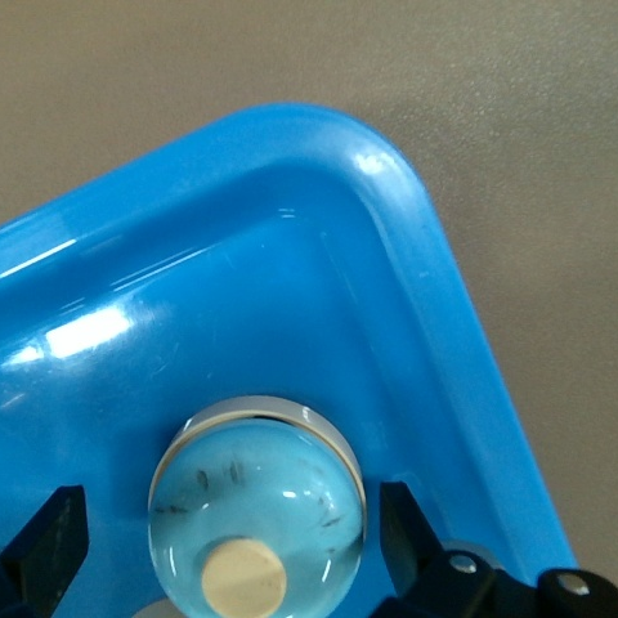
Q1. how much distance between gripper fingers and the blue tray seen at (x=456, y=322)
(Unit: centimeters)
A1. The straight-line distance between the gripper tips and the blue tray seen at (x=456, y=322) is 9.3 centimetres.

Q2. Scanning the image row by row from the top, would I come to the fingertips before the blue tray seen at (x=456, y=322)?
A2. No.

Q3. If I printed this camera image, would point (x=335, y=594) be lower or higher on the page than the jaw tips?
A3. In the camera image, point (x=335, y=594) appears lower than the jaw tips.

